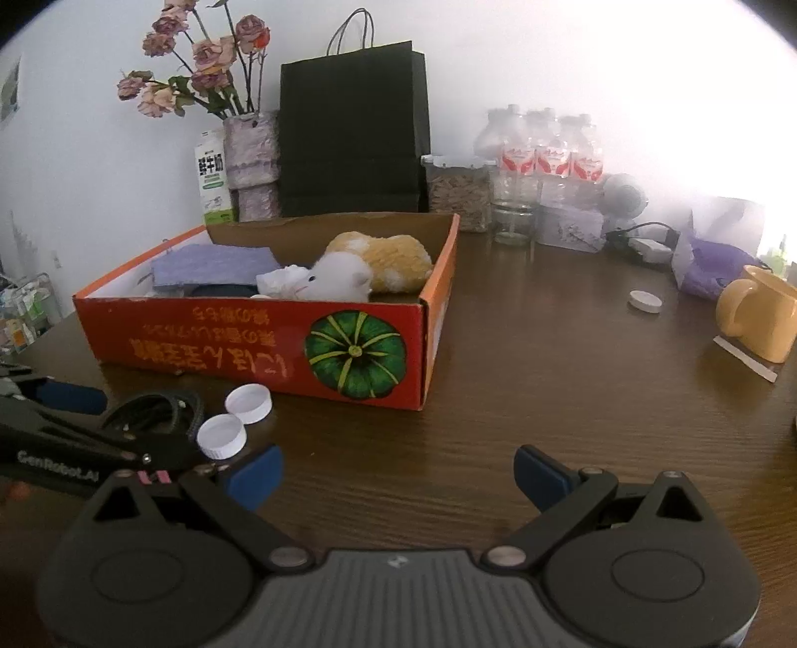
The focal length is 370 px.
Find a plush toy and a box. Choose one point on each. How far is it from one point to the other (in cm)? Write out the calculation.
Plush toy: pixel (399, 261), depth ≈ 33.1 cm
Box: pixel (244, 340), depth ≈ 21.7 cm
Gap across the image ≈ 12.4 cm
Depth gap = 33.1 - 21.7 = 11.4 cm
Straight-line distance = √(gap across the image² + depth gap²) = √(12.4² + 11.4²) = 16.8 cm
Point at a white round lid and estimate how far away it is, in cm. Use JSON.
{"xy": [643, 300], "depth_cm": 34.0}
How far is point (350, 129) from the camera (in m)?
0.524
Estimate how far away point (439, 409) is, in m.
0.227
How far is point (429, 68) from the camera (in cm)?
52.2
